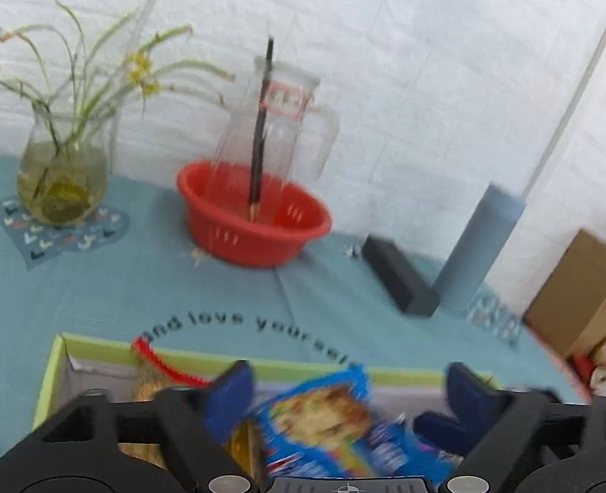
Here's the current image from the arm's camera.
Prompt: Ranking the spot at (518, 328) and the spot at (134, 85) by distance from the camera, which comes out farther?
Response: The spot at (518, 328)

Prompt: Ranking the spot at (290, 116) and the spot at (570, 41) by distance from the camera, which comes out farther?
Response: The spot at (570, 41)

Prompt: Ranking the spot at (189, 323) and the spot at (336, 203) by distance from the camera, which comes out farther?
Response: The spot at (336, 203)

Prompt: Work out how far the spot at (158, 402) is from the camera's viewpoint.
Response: ~9.1 cm

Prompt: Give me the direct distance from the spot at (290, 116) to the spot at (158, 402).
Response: ~38.3 cm

